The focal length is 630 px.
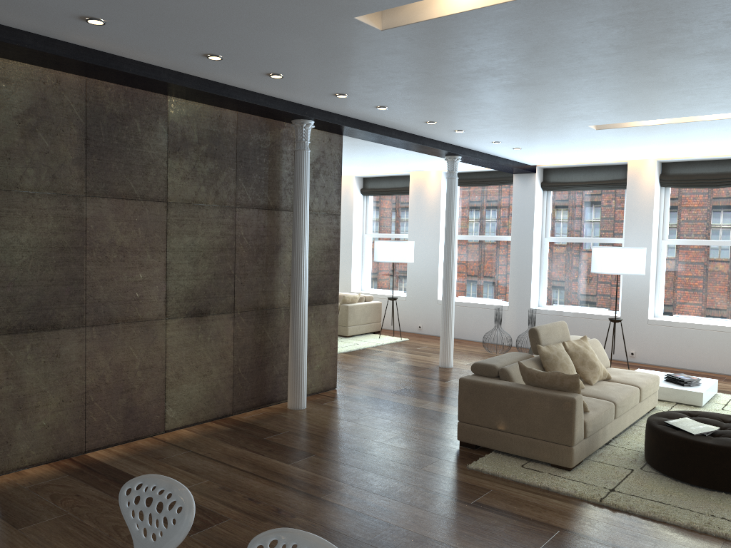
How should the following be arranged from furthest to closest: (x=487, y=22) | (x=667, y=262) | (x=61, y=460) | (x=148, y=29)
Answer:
1. (x=667, y=262)
2. (x=61, y=460)
3. (x=148, y=29)
4. (x=487, y=22)

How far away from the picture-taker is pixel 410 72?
4764 millimetres

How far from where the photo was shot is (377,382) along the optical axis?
25.3ft

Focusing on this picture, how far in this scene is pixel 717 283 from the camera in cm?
906

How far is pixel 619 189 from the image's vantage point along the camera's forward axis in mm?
9855

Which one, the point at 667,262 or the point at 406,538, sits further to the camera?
the point at 667,262

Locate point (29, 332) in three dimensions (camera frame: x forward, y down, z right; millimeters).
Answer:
(4564, 425, -2421)

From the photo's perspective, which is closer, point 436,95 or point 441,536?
point 441,536

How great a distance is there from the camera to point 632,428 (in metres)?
5.97

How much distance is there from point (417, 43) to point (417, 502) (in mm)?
2997

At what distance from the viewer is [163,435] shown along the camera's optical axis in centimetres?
545

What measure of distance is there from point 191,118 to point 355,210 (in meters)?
7.36

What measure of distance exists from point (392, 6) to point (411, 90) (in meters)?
1.94

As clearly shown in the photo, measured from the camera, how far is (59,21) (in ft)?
12.5

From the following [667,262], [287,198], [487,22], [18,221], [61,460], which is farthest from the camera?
[667,262]

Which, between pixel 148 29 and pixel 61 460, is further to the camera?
pixel 61 460

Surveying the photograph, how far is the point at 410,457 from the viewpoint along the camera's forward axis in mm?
5056

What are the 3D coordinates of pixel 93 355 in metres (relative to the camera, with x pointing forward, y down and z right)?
(4.95, 0.64, -2.13)

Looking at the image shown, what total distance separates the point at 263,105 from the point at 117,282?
1.99 m

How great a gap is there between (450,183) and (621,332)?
3585 mm

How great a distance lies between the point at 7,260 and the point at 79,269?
0.52m

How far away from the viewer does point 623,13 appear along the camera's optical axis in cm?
344

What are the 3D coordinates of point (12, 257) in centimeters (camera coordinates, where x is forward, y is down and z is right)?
(444, -12, -248)
